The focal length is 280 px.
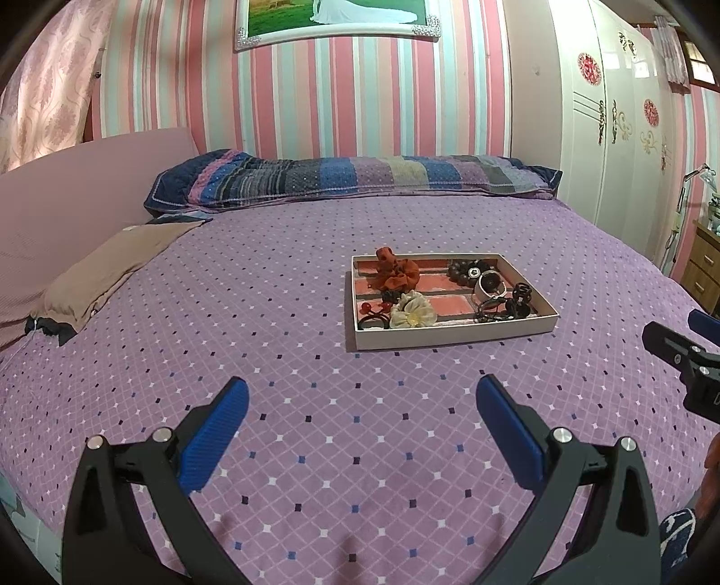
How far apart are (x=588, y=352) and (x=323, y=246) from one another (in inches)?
24.66

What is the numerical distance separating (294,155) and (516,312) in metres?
1.714

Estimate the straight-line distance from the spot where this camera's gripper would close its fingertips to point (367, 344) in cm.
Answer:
24.1

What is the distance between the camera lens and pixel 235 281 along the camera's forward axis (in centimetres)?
56.6

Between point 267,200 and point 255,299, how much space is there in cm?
81.3

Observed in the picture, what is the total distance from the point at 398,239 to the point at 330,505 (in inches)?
24.93

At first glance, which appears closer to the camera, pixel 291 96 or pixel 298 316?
pixel 298 316

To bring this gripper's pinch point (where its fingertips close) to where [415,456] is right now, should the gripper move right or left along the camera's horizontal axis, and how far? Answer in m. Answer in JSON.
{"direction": "right", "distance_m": 0.054}

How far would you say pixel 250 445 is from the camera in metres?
0.245

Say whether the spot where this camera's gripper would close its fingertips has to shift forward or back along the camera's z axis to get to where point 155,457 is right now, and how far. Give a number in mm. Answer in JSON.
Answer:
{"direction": "back", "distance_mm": 80}

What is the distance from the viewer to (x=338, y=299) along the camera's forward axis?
1.609 feet

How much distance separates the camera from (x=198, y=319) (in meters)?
0.441

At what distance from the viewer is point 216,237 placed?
829 mm

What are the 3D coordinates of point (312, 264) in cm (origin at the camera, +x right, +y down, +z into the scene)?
(-10.7, -6.9, 61.4)

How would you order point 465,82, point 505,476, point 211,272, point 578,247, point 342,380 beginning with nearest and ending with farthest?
point 505,476 < point 342,380 < point 211,272 < point 578,247 < point 465,82

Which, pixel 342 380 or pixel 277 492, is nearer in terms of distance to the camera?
pixel 277 492

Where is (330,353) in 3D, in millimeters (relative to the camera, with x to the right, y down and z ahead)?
(-41, 80, 372)

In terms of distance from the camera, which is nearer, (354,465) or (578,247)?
(354,465)

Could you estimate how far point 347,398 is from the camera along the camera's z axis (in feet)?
1.007

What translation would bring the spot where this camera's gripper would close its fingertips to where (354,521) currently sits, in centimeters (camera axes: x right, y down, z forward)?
(-0.6, 16.6, 5.5)

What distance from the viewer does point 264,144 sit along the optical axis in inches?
62.65

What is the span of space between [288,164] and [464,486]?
1.635 metres

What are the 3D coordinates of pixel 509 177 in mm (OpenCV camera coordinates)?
(796, -627, 1236)

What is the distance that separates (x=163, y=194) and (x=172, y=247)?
61.4cm

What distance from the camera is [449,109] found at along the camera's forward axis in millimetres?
1490

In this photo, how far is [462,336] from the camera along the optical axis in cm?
36.8

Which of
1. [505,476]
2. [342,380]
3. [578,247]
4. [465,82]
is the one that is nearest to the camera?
[505,476]
